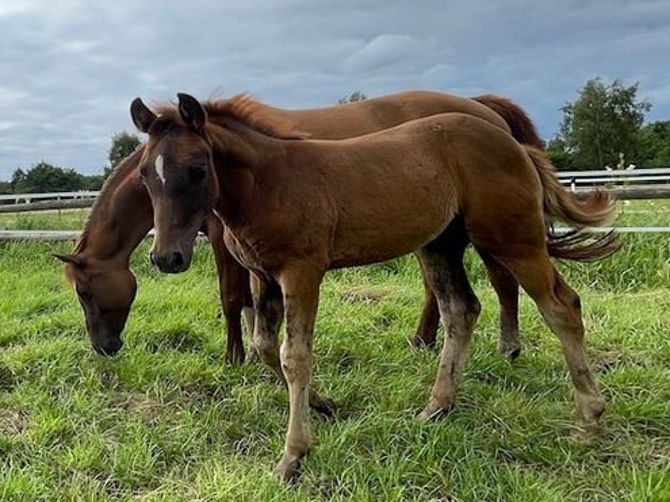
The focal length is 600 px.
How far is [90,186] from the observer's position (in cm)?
1349

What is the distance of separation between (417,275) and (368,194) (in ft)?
14.2

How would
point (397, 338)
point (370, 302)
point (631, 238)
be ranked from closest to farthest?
point (397, 338)
point (370, 302)
point (631, 238)

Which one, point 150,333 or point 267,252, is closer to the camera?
point 267,252

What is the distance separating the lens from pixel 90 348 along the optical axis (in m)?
4.65

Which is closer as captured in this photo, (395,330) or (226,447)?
(226,447)

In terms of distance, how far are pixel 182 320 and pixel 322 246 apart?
2.70 m

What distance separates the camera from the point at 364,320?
17.9 ft

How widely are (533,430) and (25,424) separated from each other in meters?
2.75

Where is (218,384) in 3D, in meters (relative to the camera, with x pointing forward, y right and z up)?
(3.95, -0.75, -0.87)

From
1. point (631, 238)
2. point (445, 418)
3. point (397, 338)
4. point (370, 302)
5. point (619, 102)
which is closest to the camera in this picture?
point (445, 418)

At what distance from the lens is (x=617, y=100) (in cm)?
3050

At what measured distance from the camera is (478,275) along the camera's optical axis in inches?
280

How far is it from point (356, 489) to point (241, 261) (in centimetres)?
128

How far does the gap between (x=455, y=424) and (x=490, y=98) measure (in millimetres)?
3083

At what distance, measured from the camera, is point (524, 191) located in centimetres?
326

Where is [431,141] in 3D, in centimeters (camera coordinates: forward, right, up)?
(328, 53, 60)

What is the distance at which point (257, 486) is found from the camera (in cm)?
255

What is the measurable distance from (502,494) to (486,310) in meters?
3.33

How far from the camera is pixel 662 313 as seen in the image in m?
5.27

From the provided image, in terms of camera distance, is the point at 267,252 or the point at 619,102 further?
the point at 619,102

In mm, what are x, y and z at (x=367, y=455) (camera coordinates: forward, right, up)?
(2959, 160, -993)

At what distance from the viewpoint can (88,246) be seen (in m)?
4.46
